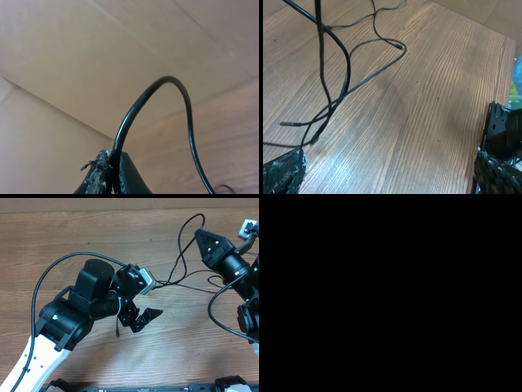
The cardboard wall at <81, 54> vs point <124, 40>: is the first one farther from the camera? Return a boolean.
Answer:
true
So how far away from us is point <201, 136> in this picture? Give it in centimeters. Round it. Just the number.
Answer:
57
Depth check: which is nearer the camera, point <8, 174> or point <121, 41>?
Answer:
point <121, 41>
